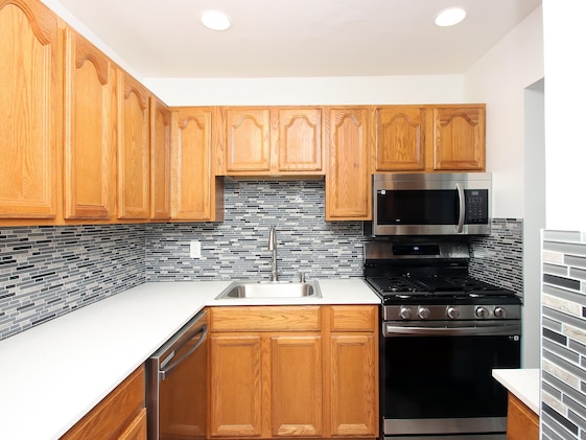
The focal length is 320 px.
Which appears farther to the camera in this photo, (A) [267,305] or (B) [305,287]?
(B) [305,287]

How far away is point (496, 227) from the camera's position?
206 cm

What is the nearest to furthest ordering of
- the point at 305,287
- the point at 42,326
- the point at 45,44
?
the point at 45,44 → the point at 42,326 → the point at 305,287

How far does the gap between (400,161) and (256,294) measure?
1400 millimetres

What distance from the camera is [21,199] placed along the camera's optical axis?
1018mm

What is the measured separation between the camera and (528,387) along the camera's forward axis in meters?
0.95

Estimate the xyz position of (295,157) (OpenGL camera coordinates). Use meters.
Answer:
(0.01, 0.43, -2.20)

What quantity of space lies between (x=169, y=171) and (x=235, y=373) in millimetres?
1355

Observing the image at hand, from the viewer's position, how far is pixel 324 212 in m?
2.48

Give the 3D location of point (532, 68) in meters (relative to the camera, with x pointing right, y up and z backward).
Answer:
(1.30, 0.82, -1.74)

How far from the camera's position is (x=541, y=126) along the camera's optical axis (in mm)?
1794

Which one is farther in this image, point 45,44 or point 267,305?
point 267,305

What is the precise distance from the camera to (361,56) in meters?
2.16

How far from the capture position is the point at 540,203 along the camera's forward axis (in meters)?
1.81

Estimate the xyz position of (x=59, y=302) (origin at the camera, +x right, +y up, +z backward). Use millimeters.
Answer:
(-1157, -408, -1589)

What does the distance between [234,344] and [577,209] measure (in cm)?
174

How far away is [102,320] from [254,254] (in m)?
1.15

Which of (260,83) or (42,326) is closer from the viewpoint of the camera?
(42,326)

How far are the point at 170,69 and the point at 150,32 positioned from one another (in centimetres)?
46

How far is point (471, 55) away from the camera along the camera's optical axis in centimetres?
218

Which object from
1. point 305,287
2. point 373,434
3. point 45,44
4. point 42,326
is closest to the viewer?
point 45,44

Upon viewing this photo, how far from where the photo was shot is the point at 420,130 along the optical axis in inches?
86.4

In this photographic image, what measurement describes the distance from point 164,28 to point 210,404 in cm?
219
